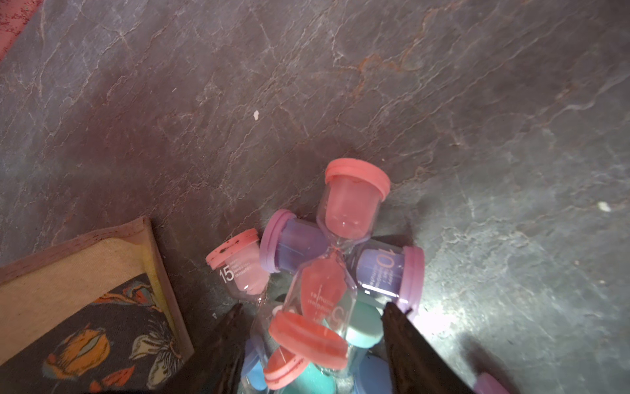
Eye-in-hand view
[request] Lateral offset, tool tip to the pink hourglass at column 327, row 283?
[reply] From here, 0.8 cm right.
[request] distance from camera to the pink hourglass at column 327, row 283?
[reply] It's roughly 11.9 cm from the lens.
